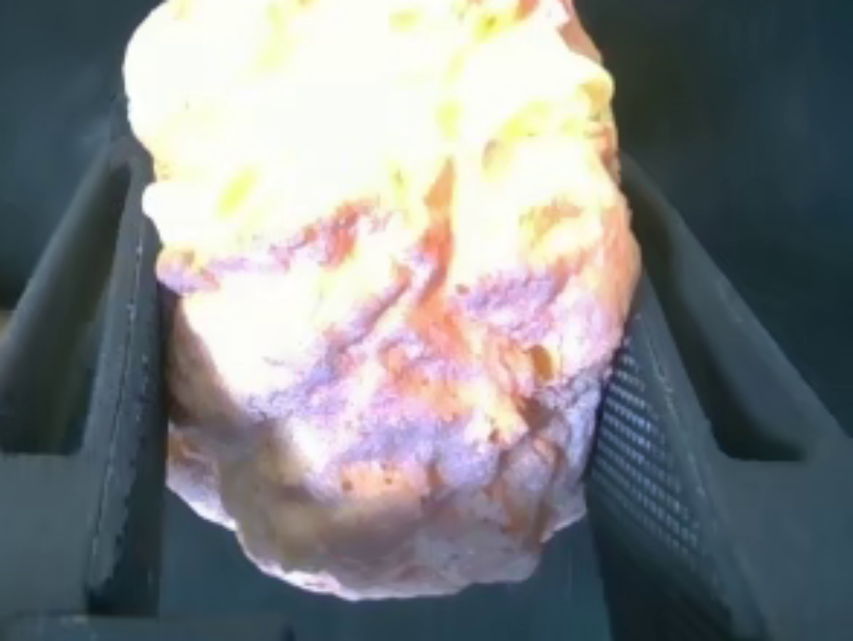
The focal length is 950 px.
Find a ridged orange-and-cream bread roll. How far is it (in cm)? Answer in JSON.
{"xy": [369, 88], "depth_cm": 9.3}
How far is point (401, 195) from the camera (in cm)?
8.7
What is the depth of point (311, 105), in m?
0.093
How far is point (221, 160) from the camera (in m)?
0.093
